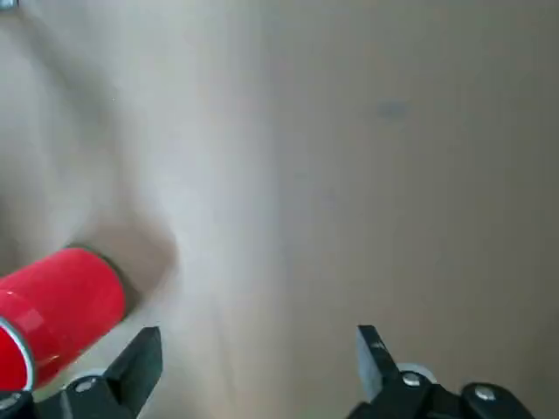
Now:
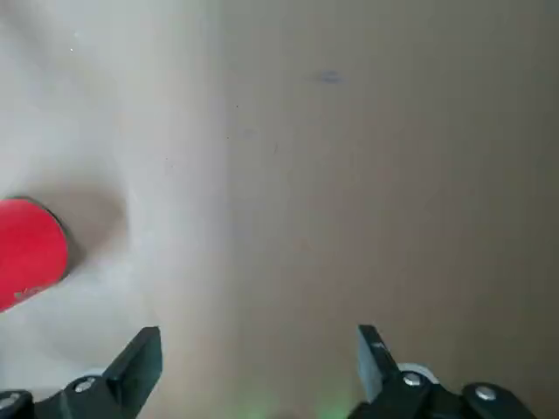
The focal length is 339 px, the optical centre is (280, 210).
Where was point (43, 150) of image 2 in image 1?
[95, 200]
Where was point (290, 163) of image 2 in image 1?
[345, 209]
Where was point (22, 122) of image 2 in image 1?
[75, 174]
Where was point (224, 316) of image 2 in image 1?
[278, 362]
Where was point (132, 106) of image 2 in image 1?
[175, 154]
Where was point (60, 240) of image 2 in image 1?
[117, 287]
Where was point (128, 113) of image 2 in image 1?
[172, 161]
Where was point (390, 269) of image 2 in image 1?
[463, 323]
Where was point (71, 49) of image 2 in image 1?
[113, 99]
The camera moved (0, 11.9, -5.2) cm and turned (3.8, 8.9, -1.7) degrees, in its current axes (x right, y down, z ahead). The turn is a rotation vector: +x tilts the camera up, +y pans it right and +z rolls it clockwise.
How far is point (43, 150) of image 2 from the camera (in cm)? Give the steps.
In image 1: (95, 200)
Lens distortion: small
Corrected for the turn = (95, 200) rotated by (-3.8, -8.9, 1.7) degrees = (20, 216)
Disparity in y = 216 - 150 = 66 px
Pixels from centre = 216 - 210 = 6 px
Depth = (focal length * move down - pixels from centre * move ahead) / disparity = (339 * 11.9 - 6 * (-5.2)) / 66 = (4034.1 - (-31.2)) / 66 = 4065.3 / 66 = 61.6 cm
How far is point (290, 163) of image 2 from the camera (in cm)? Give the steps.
In image 1: (345, 209)
Lens distortion: small
Corrected for the turn = (345, 209) rotated by (-3.8, -8.9, 1.7) degrees = (291, 233)
Disparity in y = 233 - 163 = 70 px
Pixels from centre = 233 - 210 = 23 px
Depth = (focal length * move down - pixels from centre * move ahead) / disparity = (339 * 11.9 - 23 * (-5.2)) / 70 = (4034.1 - (-119.6)) / 70 = 4153.7 / 70 = 59.3 cm
